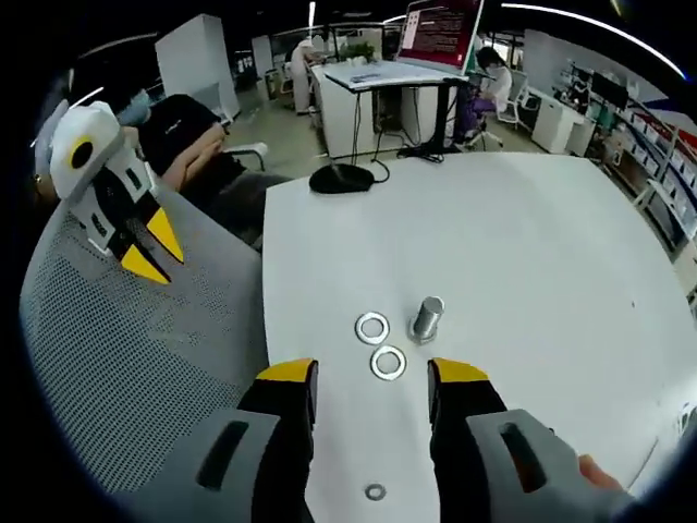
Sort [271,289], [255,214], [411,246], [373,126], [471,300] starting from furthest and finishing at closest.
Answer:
[373,126]
[255,214]
[411,246]
[271,289]
[471,300]

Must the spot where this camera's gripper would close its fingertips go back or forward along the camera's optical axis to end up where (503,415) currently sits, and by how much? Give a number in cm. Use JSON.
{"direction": "back", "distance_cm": 7.5}

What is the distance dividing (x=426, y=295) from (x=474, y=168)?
0.334 m

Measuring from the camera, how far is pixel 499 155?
0.465 metres

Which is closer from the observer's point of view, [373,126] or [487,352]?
[487,352]

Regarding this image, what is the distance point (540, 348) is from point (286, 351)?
292 mm

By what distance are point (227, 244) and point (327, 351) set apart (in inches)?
7.28

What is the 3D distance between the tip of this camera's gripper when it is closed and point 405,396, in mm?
100

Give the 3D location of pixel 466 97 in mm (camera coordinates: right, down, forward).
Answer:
(986, -1567, 1618)

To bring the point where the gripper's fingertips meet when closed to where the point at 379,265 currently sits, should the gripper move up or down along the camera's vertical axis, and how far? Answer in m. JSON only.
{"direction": "up", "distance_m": 0.051}

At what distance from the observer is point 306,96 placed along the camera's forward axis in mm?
2946

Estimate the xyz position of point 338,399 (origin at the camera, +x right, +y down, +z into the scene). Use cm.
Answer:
(-2.4, 13.2, 19.2)

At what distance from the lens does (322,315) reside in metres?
0.247

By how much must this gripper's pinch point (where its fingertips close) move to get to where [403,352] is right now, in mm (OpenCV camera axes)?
(29, 36, 90)

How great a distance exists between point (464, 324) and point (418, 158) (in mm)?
359

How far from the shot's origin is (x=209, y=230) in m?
0.237

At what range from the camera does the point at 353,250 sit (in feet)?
0.992

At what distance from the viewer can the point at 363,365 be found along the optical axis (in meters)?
0.212

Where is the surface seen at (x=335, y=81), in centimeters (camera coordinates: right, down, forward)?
(-6.7, -44.4, 43.6)

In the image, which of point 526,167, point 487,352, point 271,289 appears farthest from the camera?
point 526,167

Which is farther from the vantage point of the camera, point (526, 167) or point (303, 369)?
point (526, 167)

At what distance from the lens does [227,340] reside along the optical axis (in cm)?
21.3

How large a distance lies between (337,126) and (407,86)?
1740 millimetres

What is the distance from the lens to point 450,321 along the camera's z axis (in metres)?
0.233

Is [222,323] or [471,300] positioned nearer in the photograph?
[222,323]

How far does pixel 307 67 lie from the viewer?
2549 millimetres

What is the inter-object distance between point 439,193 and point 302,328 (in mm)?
302
